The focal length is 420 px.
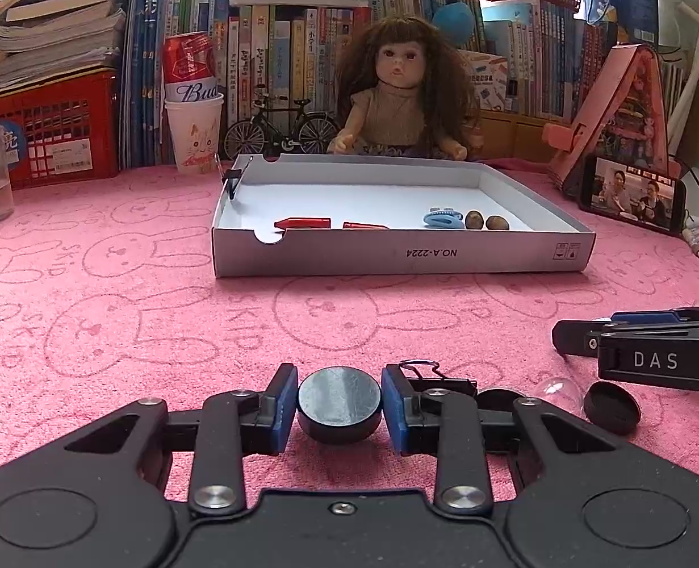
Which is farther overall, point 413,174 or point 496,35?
point 496,35

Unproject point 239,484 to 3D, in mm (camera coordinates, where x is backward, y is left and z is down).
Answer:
(-65, 19, 34)

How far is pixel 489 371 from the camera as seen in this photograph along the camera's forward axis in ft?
0.70

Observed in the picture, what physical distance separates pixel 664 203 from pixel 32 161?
2.907 ft

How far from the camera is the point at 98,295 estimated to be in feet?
0.81

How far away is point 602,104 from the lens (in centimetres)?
47.9

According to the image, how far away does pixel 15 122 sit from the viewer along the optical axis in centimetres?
42.0

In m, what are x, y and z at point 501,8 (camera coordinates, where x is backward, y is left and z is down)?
(-0.647, -0.292, -0.521)

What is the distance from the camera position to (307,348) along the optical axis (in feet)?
0.73

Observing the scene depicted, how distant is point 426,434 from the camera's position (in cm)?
10.1

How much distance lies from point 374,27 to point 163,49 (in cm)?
27.1

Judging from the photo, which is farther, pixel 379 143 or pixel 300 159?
pixel 379 143

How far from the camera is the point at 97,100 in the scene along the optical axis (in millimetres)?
448

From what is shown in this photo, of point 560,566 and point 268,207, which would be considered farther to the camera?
point 268,207

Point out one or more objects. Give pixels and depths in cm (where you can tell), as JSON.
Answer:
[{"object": "black binder clip", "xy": [438, 380]}, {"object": "can", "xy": [190, 63], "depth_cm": 43.2}, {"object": "doll", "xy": [402, 83], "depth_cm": 50.8}, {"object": "clear dome", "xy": [563, 391]}, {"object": "black round puck", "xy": [340, 404], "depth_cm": 14.4}]

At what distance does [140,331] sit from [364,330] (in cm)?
12.8

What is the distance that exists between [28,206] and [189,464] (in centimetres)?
43.5

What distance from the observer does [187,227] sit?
0.35 m
